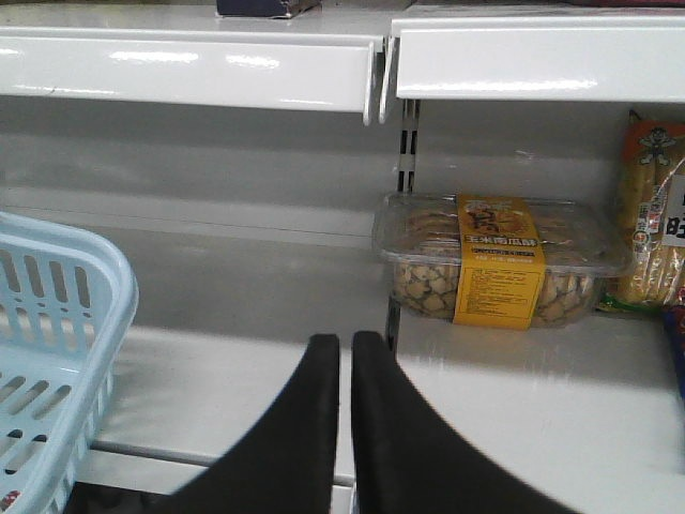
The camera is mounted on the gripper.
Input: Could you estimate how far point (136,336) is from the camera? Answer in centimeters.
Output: About 52.4 cm
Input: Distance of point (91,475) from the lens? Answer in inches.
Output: About 16.0 in
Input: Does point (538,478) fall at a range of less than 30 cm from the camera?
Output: Nope
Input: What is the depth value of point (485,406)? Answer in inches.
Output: About 17.2 in
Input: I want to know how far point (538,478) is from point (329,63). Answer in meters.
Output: About 0.319 m
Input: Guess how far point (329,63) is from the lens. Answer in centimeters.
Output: About 23.7 cm
